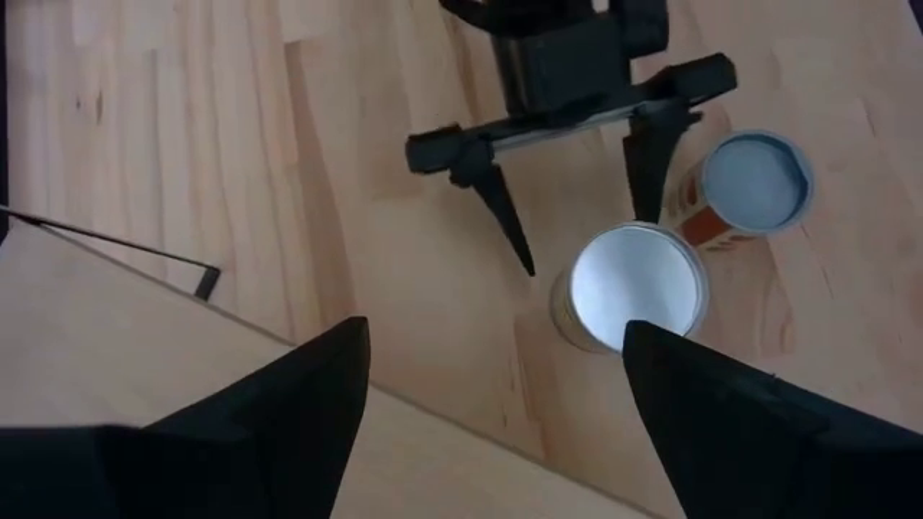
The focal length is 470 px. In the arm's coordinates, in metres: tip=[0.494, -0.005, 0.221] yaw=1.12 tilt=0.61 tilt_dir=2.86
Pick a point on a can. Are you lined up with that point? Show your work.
Can: at (636, 280)
Going straight down, the gripper lands at: (520, 371)
Error right in the picture ≈ 0.060 m
Error up in the picture ≈ 0.040 m
Picture right, in the arm's axes = (cos(yaw), sin(yaw)) = (cos(1.12), sin(1.12)) = (0.436, 0.900)
Picture up, in the arm's axes = (-sin(yaw), cos(yaw)) = (-0.900, 0.436)
Move = error right × picture right + error up × picture up = 0.060 × (0.436, 0.900) + 0.040 × (-0.900, 0.436) = (-0.010, 0.071) m
New position = tip + move = (0.494, -0.005) + (-0.010, 0.071) = (0.484, 0.066) m
Length of the move = √((-0.010)² + 0.071²) = 0.072 m
Lined up (within 0.02 m)? 0.072 ≥ 0.02, so no
